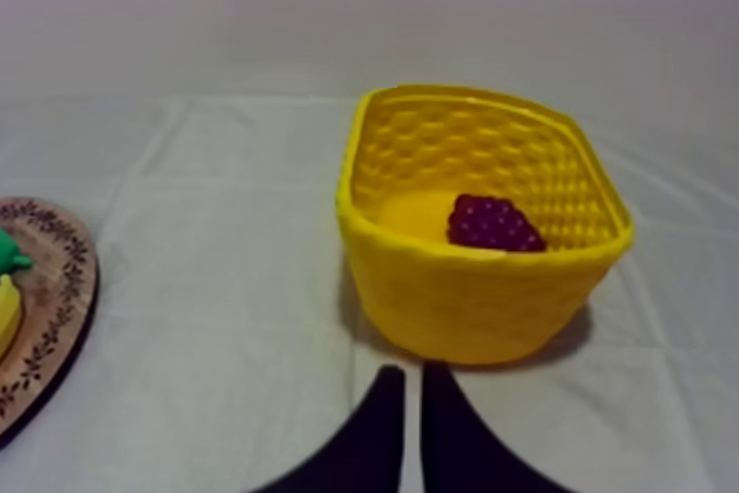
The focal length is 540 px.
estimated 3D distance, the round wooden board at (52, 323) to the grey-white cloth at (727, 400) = 49.0 cm
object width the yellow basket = 16.2 cm
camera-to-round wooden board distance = 30.5 cm
